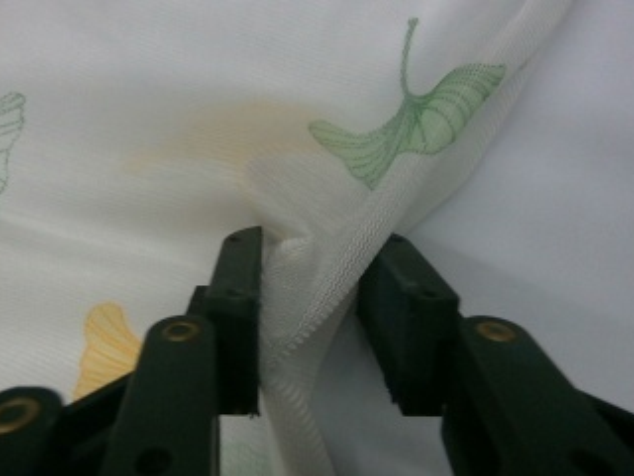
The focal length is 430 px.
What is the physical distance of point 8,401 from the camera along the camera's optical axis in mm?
54

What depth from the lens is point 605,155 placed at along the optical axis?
0.452 ft

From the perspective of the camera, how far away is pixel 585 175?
137 mm

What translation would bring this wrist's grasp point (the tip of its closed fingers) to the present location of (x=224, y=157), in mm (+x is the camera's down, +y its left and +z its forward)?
(-30, 25, 13)

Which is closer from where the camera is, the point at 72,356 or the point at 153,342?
the point at 153,342

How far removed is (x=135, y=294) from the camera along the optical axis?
12.6 centimetres

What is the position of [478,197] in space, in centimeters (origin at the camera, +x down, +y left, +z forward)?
(-1.1, -4.3, 12.0)

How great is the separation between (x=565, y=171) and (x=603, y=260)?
28 mm

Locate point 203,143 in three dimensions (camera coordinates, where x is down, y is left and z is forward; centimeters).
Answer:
(-2.9, 3.5, 12.8)

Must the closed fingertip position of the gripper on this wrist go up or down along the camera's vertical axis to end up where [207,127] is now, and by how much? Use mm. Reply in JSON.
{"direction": "up", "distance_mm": 40}

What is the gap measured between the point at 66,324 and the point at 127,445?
95mm

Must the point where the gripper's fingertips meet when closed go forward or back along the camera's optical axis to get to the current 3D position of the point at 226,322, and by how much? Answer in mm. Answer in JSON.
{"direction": "back", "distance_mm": 38}

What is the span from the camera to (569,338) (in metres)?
0.129

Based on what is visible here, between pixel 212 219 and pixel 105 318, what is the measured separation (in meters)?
0.045

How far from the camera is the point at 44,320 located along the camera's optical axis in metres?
0.125

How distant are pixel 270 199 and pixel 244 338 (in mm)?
52

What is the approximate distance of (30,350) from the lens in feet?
0.398

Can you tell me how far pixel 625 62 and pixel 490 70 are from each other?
0.057 m

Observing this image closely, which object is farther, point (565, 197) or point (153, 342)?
point (565, 197)

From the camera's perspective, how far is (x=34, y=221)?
135 millimetres

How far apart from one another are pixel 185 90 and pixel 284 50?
32 mm

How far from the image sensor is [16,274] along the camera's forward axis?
0.131 meters

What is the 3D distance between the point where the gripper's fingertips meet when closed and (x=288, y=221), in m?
0.012

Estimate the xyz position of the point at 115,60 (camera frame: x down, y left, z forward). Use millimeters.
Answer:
(-59, 66, 136)
